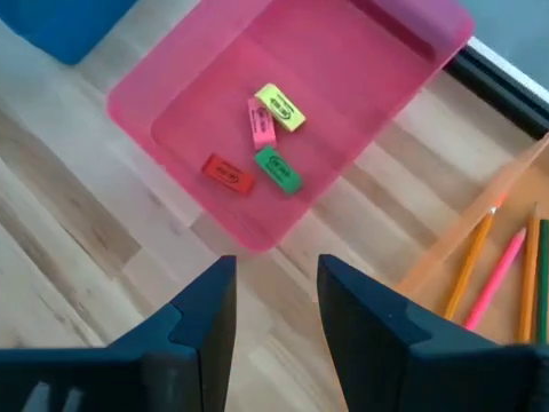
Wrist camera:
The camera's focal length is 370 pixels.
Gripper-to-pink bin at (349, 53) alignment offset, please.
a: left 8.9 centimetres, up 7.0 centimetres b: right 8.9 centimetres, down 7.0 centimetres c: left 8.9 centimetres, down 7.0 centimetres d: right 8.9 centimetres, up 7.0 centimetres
d
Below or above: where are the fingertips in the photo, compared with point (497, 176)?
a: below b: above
a
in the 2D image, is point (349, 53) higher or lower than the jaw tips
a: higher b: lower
a
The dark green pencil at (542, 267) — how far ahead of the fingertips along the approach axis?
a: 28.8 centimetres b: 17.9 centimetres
b
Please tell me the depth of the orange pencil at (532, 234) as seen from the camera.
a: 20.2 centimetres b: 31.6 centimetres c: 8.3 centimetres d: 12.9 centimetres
b
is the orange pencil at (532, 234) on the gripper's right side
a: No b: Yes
b
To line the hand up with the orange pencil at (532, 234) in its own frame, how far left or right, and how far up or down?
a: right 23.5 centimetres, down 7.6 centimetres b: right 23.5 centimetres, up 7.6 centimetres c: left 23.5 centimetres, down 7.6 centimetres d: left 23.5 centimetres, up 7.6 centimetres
a
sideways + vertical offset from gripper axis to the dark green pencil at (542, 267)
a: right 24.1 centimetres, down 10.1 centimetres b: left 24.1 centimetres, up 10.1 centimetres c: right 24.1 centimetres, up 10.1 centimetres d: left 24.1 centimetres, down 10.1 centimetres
a
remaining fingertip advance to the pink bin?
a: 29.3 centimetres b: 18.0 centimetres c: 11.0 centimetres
a
